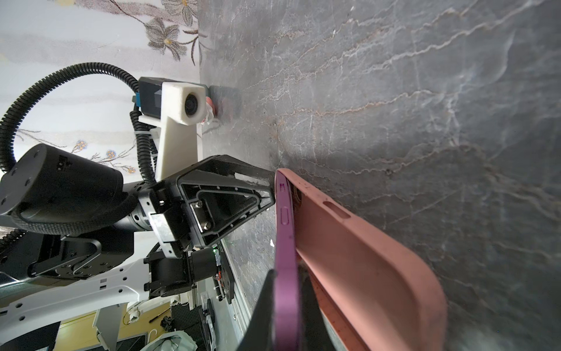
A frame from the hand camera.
what's the real distance pixel (514, 93) to pixel (242, 245)
a. 0.102 m
b. 0.352 m
c. 0.189 m
d. 0.055 m
Answer:
b
Need depth of pixel (242, 245) from the camera.
a. 0.344 m
b. 0.621 m
c. 1.120 m
d. 0.191 m
Answer:
a
Estimate the extra distance from the camera to pixel (89, 199) compared with pixel (521, 336).
a. 0.236 m
b. 0.110 m
Answer:
b
depth of pixel (508, 242)
a. 0.069 m
b. 0.238 m
c. 0.158 m
d. 0.104 m
Answer:
a
Estimate how far from the lens pixel (497, 29) is.
a. 0.048 m
b. 0.067 m
Answer:
b
Please tell me the depth of pixel (201, 117) as seen from the camera.
a. 0.070 m
b. 0.195 m
c. 0.139 m
d. 0.099 m
Answer:
b
